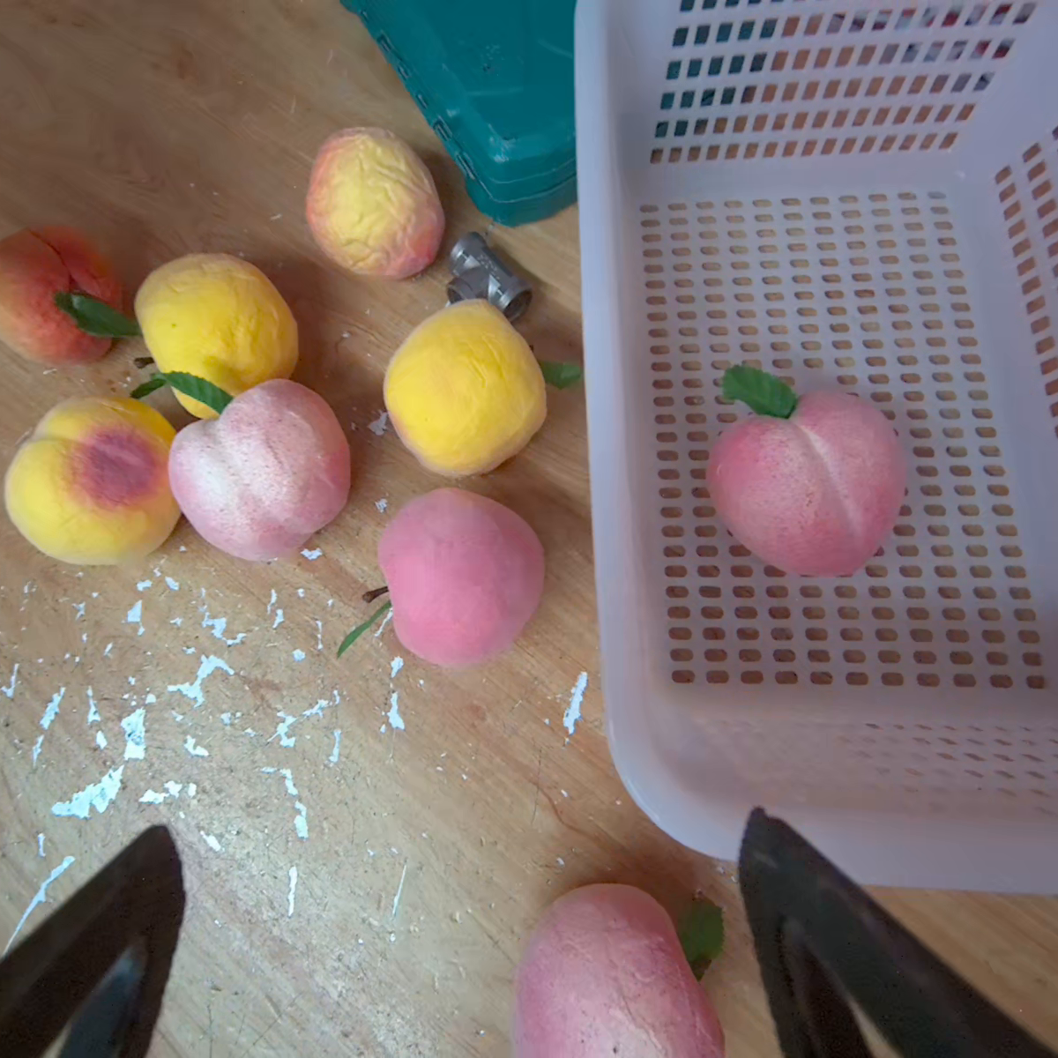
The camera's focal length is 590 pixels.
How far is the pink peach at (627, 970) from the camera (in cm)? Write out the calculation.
Real size ≈ 6.4 cm
Opposite edges: (517, 970), (692, 970)
Apparent size = 692 − 517 = 175 px
Depth = focal length × real size ÷ apparent size = 590 × 6.4 ÷ 175 = 21.6 cm
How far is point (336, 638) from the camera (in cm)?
30.9
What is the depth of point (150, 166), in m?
0.397
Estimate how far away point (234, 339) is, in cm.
28.0
